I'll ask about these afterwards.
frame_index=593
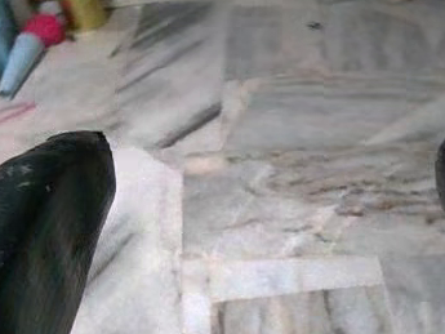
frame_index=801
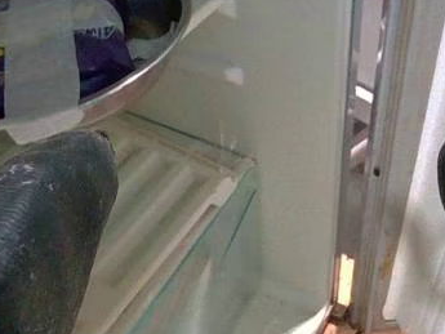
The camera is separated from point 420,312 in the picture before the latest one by 91 centimetres.
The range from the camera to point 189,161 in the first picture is 125 centimetres.
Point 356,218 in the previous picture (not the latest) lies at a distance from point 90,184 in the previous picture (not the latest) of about 102 centimetres.
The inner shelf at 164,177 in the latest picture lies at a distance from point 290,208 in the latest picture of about 14 centimetres.
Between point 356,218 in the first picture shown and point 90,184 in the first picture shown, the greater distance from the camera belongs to point 356,218 in the first picture shown.
